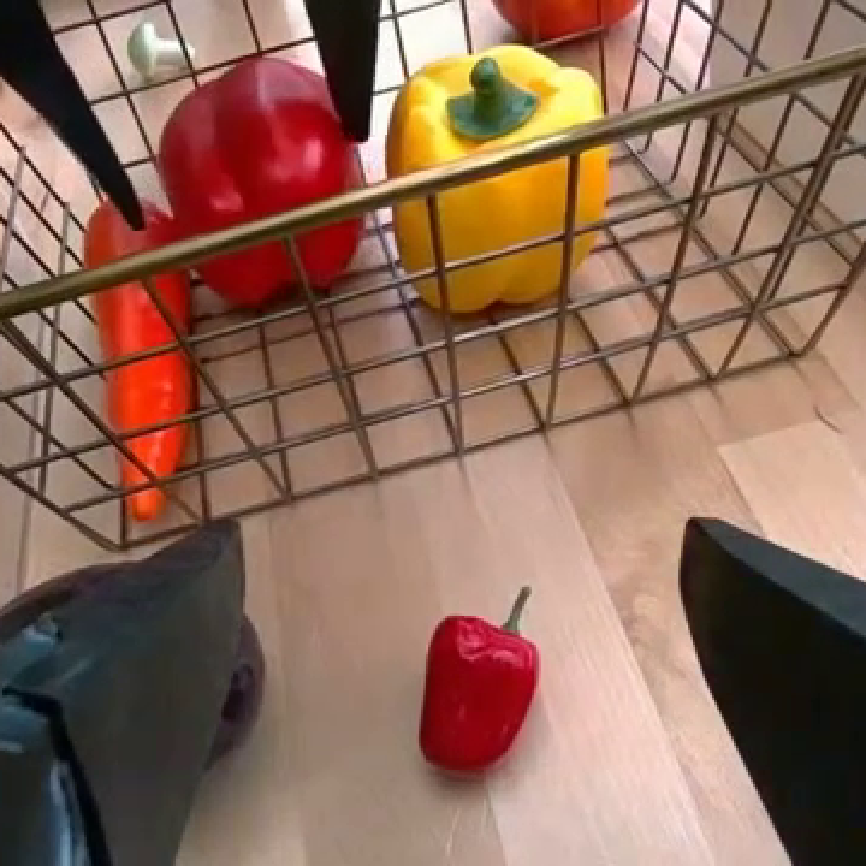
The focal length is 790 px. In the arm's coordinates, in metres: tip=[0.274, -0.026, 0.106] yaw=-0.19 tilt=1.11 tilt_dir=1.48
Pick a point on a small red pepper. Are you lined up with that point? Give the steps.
Small red pepper: at (477, 686)
Going straight down, the gripper lands at: (515, 810)
Gap right in the image: about -0.005 m
Gap up in the image: about 0.020 m
Image right, in the arm's axes = (cos(yaw), sin(yaw)) = (cos(-0.19), sin(-0.19)) = (0.982, -0.189)
Image up, in the arm's axes = (-sin(yaw), cos(yaw)) = (0.189, 0.982)
Move = gap right * image right + gap up * image up = -0.005 * (0.982, -0.189) + 0.020 * (0.189, 0.982) = (-0.001, 0.021) m
Goal = tip + move = (0.274, -0.026) + (-0.001, 0.021) = (0.273, -0.005) m
Distance to move = sqrt((-0.001)^2 + 0.021^2) = 0.021 m
Lined up (within 0.02 m)? 0.021 >= 0.02, so no
